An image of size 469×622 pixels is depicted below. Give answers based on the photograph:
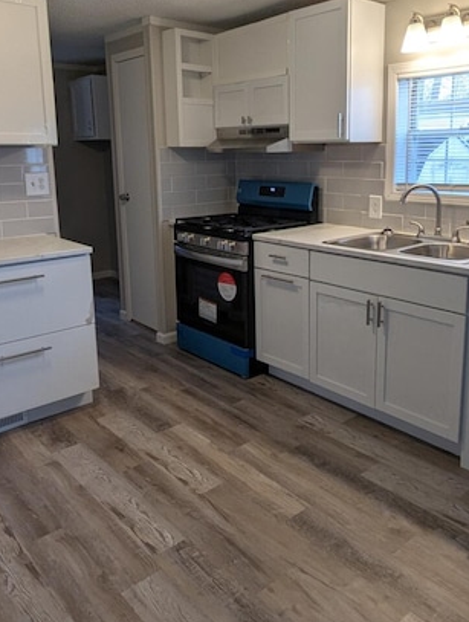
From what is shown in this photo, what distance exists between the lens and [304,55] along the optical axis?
118 inches

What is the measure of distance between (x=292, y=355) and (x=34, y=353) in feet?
4.47

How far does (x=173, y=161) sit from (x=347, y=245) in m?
1.63

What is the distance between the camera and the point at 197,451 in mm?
2638

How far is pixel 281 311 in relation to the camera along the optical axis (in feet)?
10.2

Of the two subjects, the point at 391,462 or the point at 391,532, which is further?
the point at 391,462

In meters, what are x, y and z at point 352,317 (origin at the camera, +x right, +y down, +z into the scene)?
(0.61, 0.02, 2.70)

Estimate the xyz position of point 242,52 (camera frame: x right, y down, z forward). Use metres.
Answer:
(0.06, -1.74, 3.41)

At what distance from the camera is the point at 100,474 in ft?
8.26

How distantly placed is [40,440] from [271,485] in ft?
3.94

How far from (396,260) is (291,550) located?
4.14 feet

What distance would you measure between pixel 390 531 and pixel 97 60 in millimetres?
5105

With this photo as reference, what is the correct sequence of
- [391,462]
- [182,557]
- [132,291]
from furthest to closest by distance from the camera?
[132,291] → [391,462] → [182,557]

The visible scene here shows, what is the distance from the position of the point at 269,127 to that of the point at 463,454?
224 cm

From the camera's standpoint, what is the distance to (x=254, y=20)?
3641 mm

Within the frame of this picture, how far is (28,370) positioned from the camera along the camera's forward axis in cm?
286

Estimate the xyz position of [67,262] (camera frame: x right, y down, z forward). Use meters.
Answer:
(-0.85, -0.28, 2.87)

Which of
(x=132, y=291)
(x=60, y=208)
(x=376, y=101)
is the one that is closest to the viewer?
(x=376, y=101)

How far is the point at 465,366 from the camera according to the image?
7.39ft

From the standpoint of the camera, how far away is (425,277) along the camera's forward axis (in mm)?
2301

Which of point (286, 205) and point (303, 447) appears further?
point (286, 205)

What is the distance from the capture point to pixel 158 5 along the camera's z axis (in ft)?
10.5
